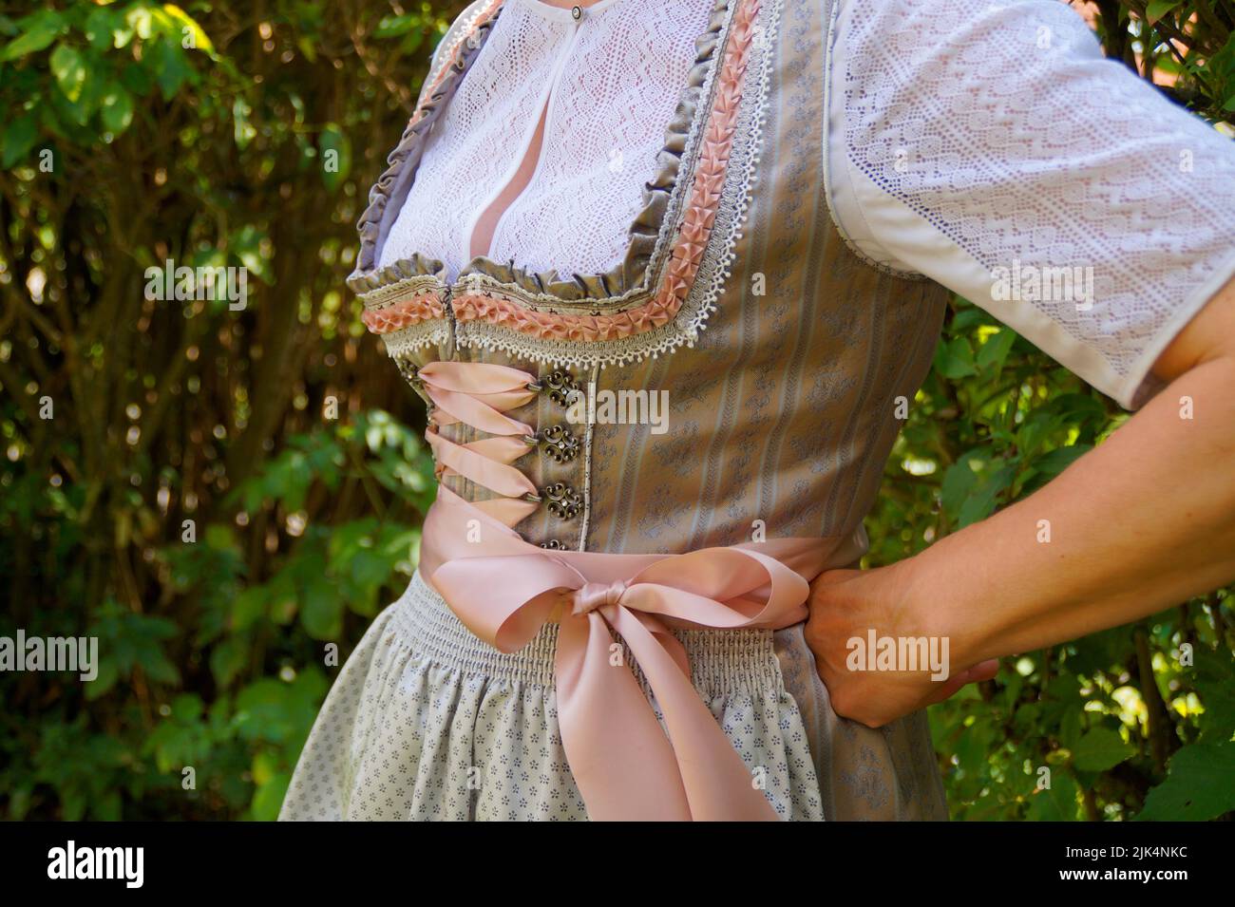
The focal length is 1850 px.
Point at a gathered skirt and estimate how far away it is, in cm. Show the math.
Location: (511, 741)
Edge pixels: (319, 721), (926, 741)
Span in pixels = √((926 - 319)² + (741 - 721)²) = 607 px
Actual span ≈ 39.5 cm
Depth = focal length · actual span / span in pixels = 1850 · 39.5 / 607 = 120.4 cm
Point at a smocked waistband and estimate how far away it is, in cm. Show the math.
Location: (535, 659)
Edge pixels: (390, 626), (779, 670)
Span in pixels = √((779 - 390)² + (670 - 626)²) = 391 px
Actual span ≈ 25.3 cm
Depth = focal length · actual span / span in pixels = 1850 · 25.3 / 391 = 119.7 cm
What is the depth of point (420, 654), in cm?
126.0
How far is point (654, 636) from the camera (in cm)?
115.5
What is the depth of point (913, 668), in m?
1.113
